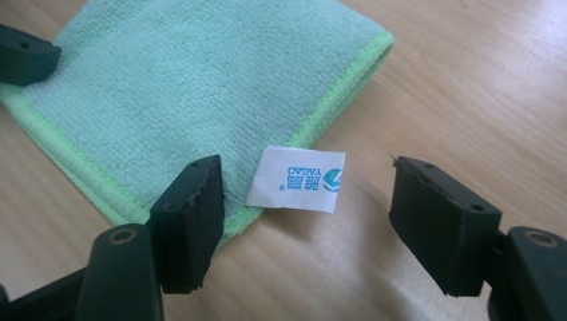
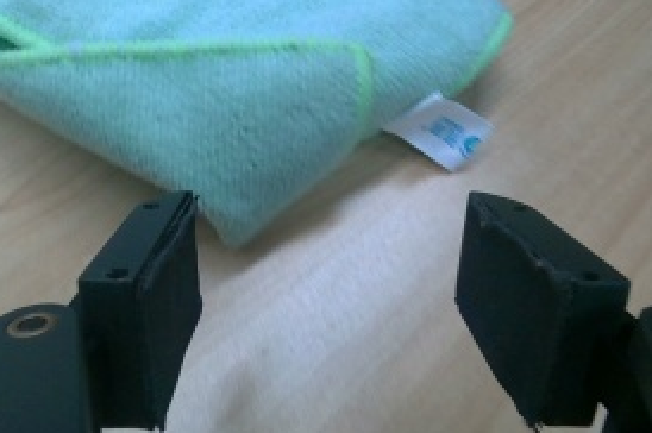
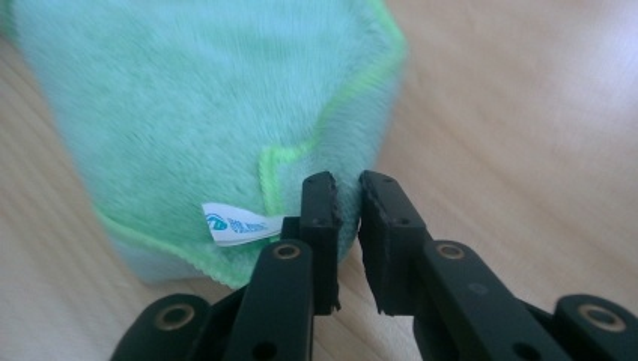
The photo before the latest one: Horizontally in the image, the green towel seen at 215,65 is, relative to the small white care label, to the left.
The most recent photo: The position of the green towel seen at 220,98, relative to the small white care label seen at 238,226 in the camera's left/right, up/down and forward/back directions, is 18mm left, 54mm up and 39mm forward.
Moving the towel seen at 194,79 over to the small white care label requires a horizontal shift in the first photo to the right.
